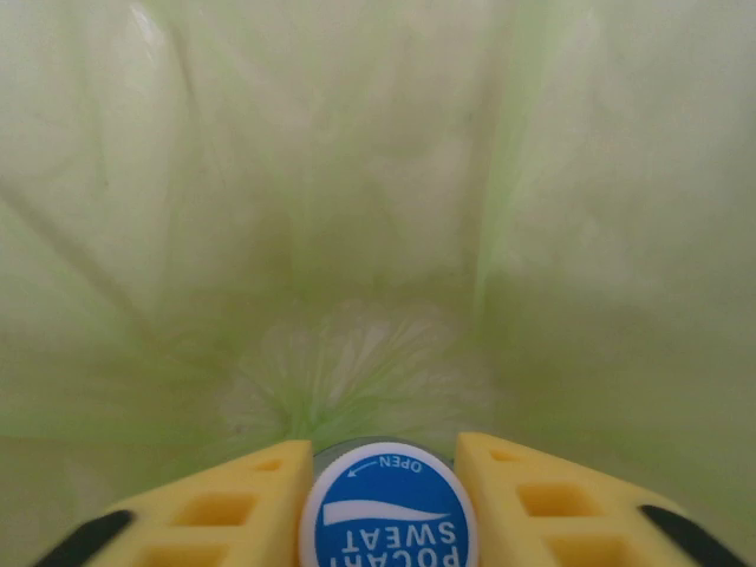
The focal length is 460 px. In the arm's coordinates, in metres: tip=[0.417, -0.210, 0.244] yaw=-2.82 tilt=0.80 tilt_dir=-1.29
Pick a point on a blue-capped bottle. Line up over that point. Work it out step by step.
Blue-capped bottle: at (386, 509)
Going straight down, the gripper lands at: (384, 458)
Gap right in the picture: about -0.001 m
Gap up in the picture: about -0.008 m
Picture right, in the arm's axes = (cos(yaw), sin(yaw)) = (cos(-2.82), sin(-2.82)) = (-0.949, -0.316)
Picture up, in the arm's axes = (-sin(yaw), cos(yaw)) = (0.316, -0.949)
Move = gap right * picture right + gap up * picture up = -0.001 * (-0.949, -0.316) + (-0.008) * (0.316, -0.949) = (-0.002, 0.008) m
Goal = tip + move = (0.417, -0.210) + (-0.002, 0.008) = (0.415, -0.202) m
Length of the move = sqrt((-0.002)^2 + 0.008^2) = 0.008 m
Lined up to begin with (within 0.02 m)? 0.008 < 0.02, so yes
